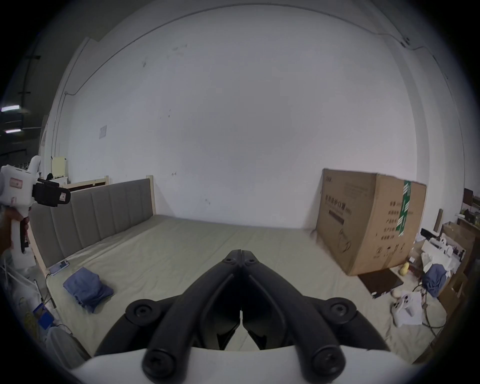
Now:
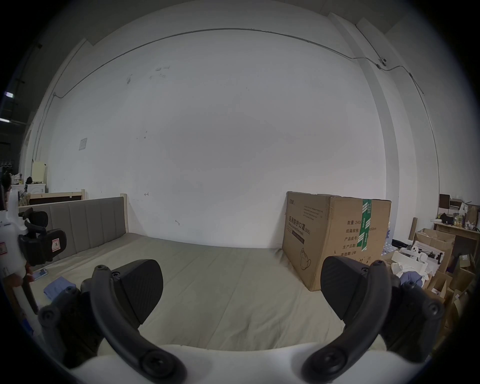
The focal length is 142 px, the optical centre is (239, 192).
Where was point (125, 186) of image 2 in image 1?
[151, 167]
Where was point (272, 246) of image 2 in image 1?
[307, 226]
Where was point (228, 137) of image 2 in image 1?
[260, 111]
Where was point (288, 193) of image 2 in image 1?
[324, 170]
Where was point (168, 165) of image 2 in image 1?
[196, 142]
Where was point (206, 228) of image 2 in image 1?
[239, 207]
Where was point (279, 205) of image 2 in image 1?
[314, 183]
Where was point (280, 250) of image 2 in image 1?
[314, 231]
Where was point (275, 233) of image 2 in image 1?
[309, 213]
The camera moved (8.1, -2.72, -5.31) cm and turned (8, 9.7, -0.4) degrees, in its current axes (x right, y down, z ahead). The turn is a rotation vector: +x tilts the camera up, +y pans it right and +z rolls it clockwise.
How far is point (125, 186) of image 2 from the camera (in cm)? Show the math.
Same point in image 1: (151, 167)
Lens distortion: too large to triangulate
Depth ≈ 112.4 cm
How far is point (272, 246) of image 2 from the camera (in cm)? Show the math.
Same point in image 1: (307, 226)
Lens distortion: too large to triangulate
Depth ≈ 116.0 cm
